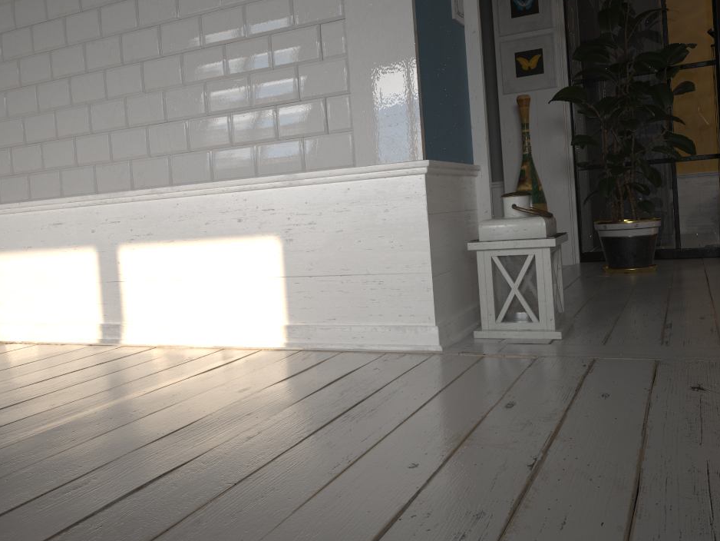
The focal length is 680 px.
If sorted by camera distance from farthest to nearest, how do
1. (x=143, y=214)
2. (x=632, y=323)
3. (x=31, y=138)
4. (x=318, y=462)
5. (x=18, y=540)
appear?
(x=31, y=138)
(x=143, y=214)
(x=632, y=323)
(x=318, y=462)
(x=18, y=540)

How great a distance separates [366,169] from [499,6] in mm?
2908

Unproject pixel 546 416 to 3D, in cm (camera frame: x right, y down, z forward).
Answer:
(38, 30, 142)

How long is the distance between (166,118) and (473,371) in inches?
57.9

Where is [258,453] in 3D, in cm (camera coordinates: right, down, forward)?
(-20, 35, 134)

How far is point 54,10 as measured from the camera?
2681 mm

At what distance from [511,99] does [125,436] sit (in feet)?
12.2

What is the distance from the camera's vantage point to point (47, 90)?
2.74m

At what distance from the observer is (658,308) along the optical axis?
260 centimetres

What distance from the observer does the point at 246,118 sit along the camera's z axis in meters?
2.34

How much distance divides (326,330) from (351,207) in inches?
16.7

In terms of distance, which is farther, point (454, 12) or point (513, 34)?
point (513, 34)

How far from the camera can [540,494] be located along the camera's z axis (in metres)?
1.06

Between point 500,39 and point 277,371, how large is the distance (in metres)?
3.35

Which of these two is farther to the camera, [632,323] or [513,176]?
[513,176]

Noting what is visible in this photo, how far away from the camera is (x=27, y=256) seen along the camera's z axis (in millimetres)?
2928

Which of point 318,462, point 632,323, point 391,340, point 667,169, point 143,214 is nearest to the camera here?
point 318,462

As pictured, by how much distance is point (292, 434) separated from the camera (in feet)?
4.70

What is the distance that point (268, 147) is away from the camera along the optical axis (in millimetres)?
2316

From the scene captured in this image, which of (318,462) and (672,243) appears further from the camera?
(672,243)

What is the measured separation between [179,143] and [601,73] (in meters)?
2.52

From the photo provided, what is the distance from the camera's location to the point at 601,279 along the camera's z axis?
363 cm

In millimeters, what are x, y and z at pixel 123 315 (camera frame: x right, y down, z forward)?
(-940, 177, 2720)
